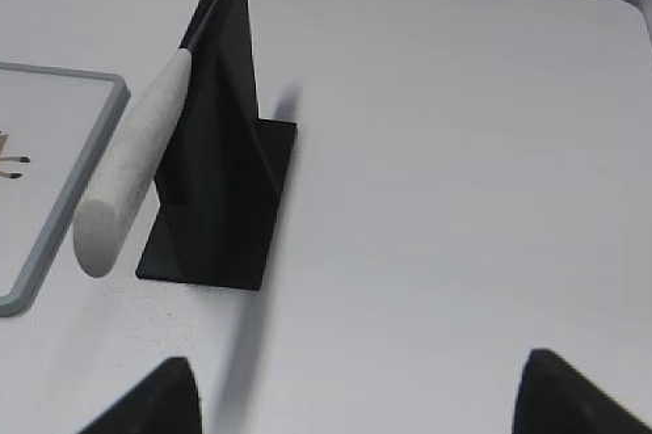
how much to move the arm left or right and up or down so it lines up with the handle at <131, 165> Slide 9.2 cm left and 0.3 cm up.
After a 48 cm push forward along its pointing axis, is the end effector still shy of the stand at <223, 139>? No
In the photo, does the stand at <223, 139> appear to the left of the hand? Yes
How far does the TCP still need to travel forward to reach the level of the handle at <131, 165>? Something like 16.4 cm.
